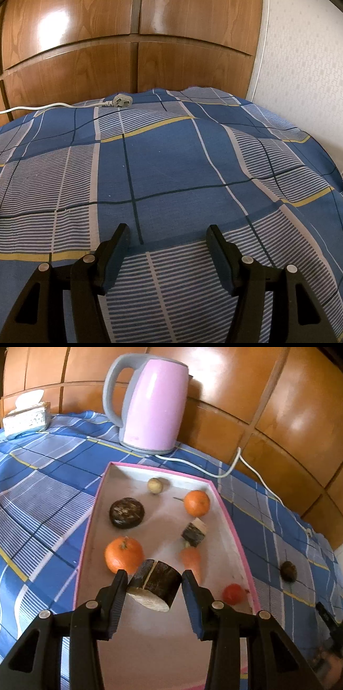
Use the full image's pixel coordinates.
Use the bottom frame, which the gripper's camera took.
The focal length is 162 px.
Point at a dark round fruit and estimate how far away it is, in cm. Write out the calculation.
Location: (126, 512)
Opposite edges: (110, 520), (143, 506)
Size in pixels = √((143 - 110)² + (520 - 506)²) = 36 px
Actual size ≈ 4.4 cm
Depth = focal length × actual size / size in pixels = 162 × 4.4 / 36 = 19.8 cm
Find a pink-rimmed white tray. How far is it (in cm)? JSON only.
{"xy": [218, 540], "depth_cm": 22.9}
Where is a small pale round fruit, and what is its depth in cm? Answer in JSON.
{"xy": [155, 485], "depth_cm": 24.5}
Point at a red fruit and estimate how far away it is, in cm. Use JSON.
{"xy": [233, 594], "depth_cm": 15.7}
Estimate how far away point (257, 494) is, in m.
0.400
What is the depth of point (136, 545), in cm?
15.3
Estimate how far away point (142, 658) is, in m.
0.116
